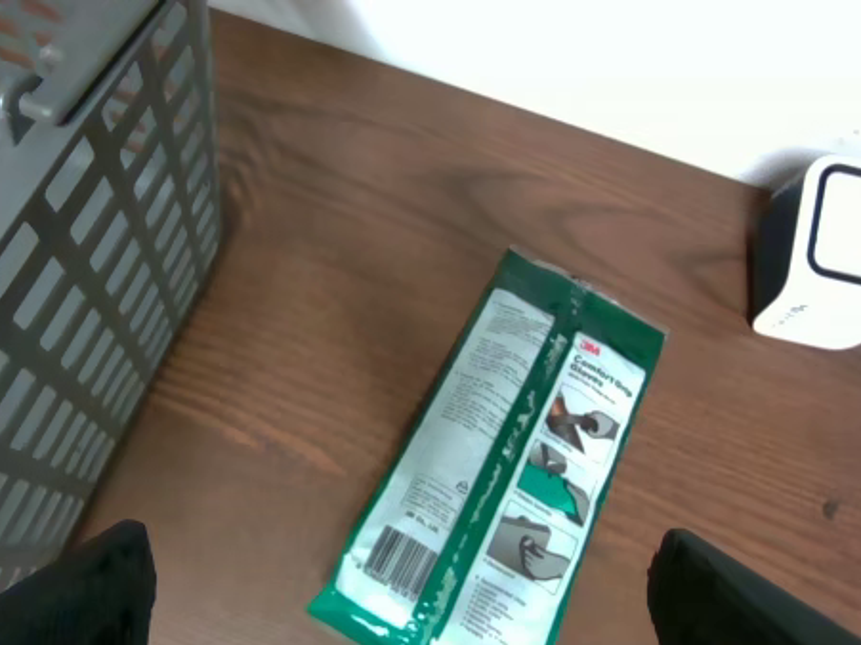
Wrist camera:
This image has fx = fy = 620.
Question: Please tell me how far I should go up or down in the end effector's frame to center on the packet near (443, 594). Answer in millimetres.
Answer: Down 219 millimetres.

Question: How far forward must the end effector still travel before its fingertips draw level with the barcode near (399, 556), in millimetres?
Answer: Approx. 204 millimetres.

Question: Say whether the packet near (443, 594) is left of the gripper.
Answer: No

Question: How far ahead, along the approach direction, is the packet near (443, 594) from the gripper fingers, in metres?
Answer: 0.19 metres.

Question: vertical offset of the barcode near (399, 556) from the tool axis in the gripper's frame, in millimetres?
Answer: Down 203 millimetres.

